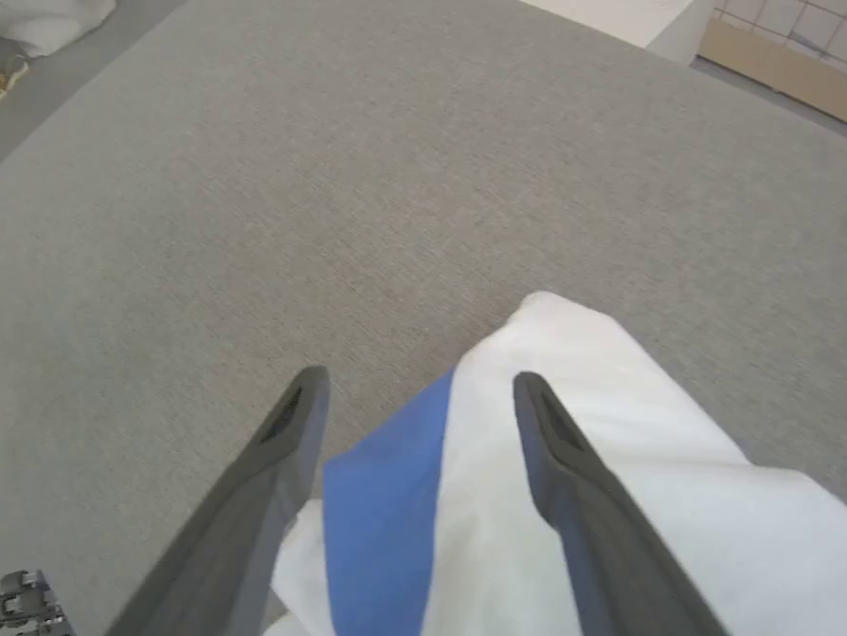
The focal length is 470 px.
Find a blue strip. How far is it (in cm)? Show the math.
Location: (384, 477)
Opposite edges: (323, 519), (434, 530)
Apparent span = √((434 - 323)² + (530 - 519)²) = 112 px
True span ≈ 3.8 cm
Depth = focal length × true span / apparent span = 470 × 3.8 / 112 = 15.9 cm
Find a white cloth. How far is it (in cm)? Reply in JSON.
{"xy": [787, 562], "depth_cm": 14.3}
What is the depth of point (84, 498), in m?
0.254
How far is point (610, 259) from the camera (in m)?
0.225
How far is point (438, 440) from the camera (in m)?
0.171
